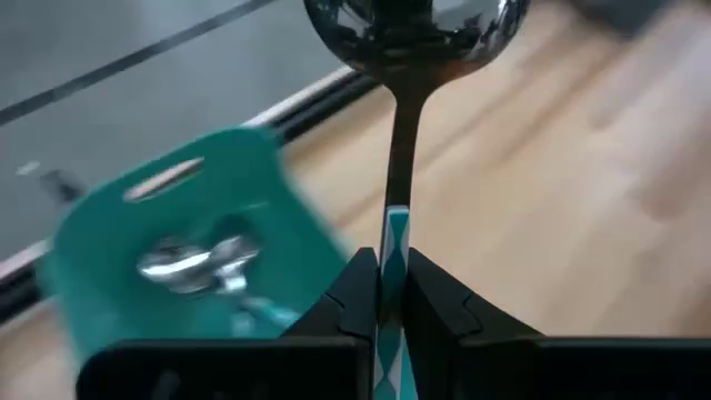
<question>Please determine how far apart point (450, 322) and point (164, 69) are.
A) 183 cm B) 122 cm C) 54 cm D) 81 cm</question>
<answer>A)</answer>
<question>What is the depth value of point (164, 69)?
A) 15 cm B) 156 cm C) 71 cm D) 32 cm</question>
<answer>B)</answer>
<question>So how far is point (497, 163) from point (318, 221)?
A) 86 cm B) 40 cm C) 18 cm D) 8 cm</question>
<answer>C)</answer>
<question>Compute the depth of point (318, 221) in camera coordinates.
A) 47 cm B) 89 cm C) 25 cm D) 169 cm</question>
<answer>C)</answer>
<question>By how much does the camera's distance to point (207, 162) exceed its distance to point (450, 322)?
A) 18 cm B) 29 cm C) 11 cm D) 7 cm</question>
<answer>A)</answer>
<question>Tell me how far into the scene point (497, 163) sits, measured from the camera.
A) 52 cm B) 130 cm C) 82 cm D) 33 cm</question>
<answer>D)</answer>
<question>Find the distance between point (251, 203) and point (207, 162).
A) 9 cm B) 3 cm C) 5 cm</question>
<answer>C)</answer>
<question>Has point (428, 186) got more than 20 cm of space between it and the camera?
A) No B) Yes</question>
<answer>B)</answer>
